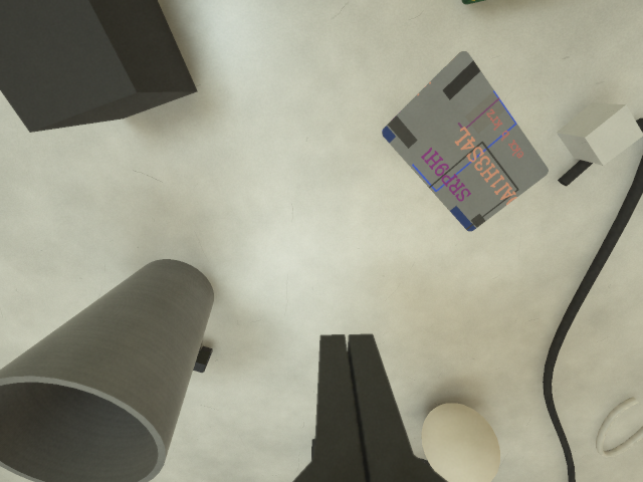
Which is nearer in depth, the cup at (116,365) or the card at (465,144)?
The cup.
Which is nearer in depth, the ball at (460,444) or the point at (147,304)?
The point at (147,304).
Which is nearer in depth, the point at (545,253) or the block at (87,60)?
The block at (87,60).
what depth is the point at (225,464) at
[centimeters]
Approximately 30.4 centimeters.
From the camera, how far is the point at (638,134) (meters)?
Approximately 0.146 meters.
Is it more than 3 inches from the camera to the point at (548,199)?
Yes.
